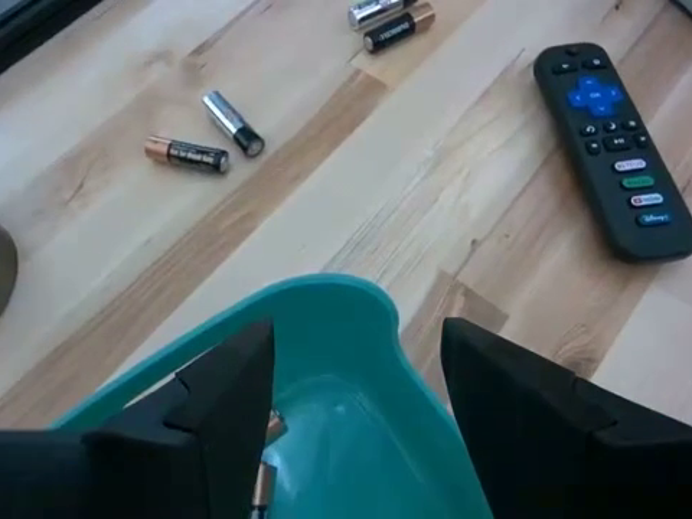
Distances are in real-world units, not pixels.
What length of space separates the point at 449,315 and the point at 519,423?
0.536ft

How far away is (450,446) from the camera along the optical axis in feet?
0.56

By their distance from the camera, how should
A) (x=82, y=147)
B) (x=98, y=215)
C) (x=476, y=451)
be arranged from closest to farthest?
(x=476, y=451)
(x=98, y=215)
(x=82, y=147)

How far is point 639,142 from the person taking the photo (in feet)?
0.82

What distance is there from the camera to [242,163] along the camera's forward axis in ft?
0.89

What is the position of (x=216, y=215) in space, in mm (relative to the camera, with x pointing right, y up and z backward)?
(-73, 25, -257)

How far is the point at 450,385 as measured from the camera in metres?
0.10

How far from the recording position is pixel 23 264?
9.59 inches

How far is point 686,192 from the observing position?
26.3 cm

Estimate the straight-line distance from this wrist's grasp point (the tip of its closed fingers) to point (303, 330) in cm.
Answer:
7.2

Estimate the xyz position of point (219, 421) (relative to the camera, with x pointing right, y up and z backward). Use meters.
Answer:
(-0.018, -0.023, -0.065)

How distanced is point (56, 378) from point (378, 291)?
17.2 cm

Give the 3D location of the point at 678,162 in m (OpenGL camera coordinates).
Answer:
(0.183, 0.054, -0.271)

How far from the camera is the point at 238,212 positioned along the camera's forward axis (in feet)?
0.84

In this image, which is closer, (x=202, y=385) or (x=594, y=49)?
(x=202, y=385)

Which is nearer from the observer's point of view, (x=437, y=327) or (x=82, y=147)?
(x=437, y=327)

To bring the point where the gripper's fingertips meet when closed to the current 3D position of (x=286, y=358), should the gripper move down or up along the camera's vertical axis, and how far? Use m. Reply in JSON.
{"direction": "down", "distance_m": 0.021}

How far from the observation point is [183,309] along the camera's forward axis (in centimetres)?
23.3

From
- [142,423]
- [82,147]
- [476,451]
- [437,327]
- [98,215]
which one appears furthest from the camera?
[82,147]

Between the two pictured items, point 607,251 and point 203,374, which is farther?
point 607,251

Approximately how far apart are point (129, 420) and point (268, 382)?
3.7cm

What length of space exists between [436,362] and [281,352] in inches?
3.09

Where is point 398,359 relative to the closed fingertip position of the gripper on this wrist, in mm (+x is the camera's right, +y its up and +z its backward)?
(16, -16, -58)

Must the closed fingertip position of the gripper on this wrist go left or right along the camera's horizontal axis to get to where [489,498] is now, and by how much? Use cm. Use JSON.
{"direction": "right", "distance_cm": 2.3}

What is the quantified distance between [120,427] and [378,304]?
0.347 ft

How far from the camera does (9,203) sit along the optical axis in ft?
0.85

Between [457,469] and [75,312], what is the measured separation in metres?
0.20
